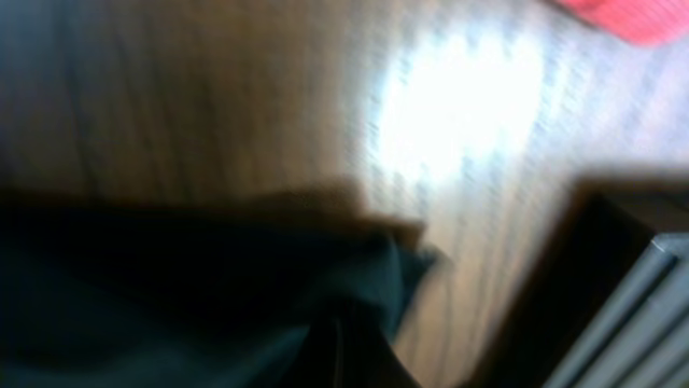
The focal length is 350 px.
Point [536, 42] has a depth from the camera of 7.1 cm.
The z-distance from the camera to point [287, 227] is 8.5 cm.
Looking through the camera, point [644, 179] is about 9.6 cm away.
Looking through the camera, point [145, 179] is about 7.3 cm away.
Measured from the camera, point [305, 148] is 7.5 cm away.
